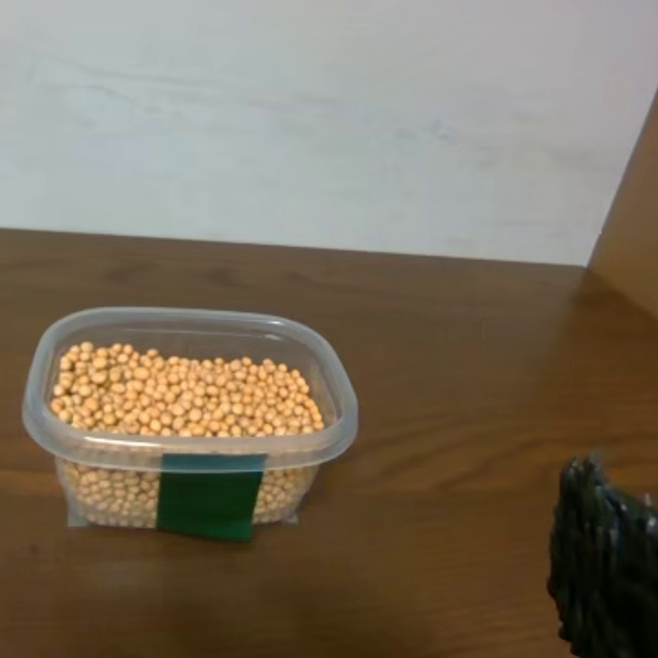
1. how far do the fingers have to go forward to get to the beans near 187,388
Counting only the direction the gripper points, the beans near 187,388 is ahead of the jaw tips by 201 millimeters.
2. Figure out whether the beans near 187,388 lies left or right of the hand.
To reach the beans near 187,388, the hand has to go left.
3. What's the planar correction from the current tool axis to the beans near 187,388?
To center the beans near 187,388 on the tool axis, the gripper moves 32 millimeters to the left and 90 millimeters down.
